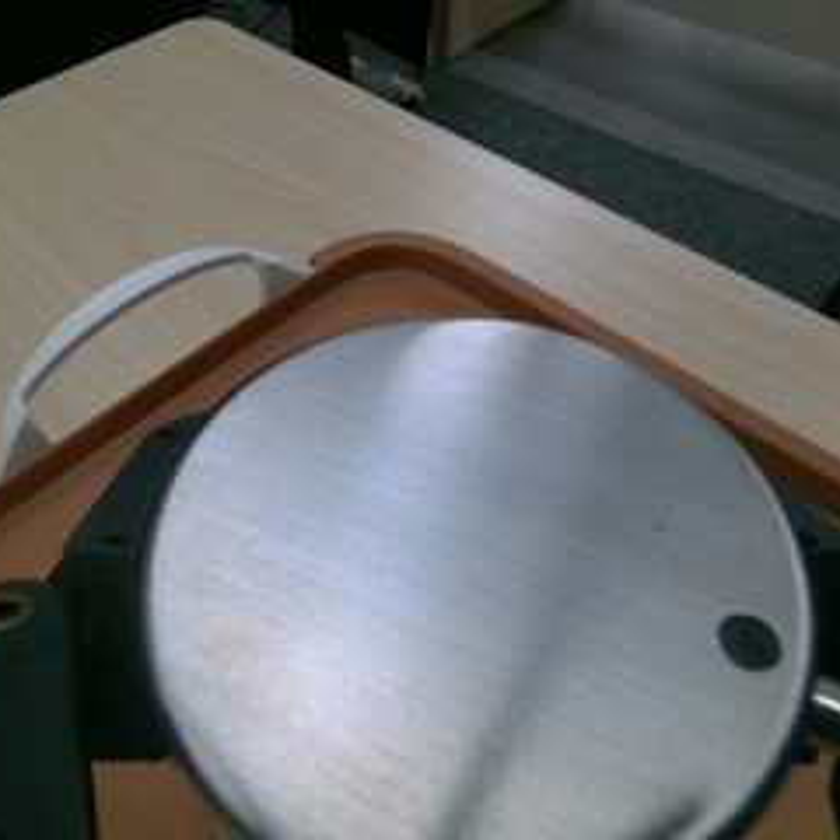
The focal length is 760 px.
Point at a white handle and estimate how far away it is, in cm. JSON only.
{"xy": [26, 442], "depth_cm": 18.3}
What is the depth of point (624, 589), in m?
0.067
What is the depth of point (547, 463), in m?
0.075
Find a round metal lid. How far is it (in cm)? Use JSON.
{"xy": [477, 603], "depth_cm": 6.6}
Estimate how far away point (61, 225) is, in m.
0.407
